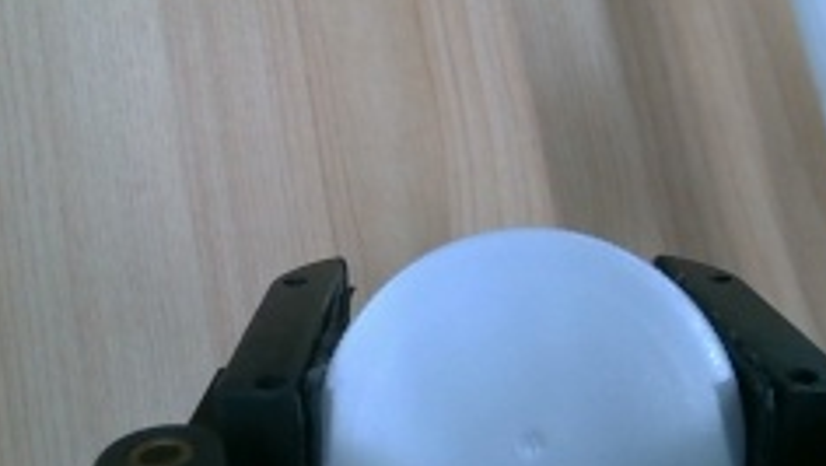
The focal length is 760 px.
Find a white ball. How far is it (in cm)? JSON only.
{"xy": [533, 432], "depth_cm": 7.1}
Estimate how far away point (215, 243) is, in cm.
15.4
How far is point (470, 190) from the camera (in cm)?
15.6
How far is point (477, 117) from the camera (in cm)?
15.8
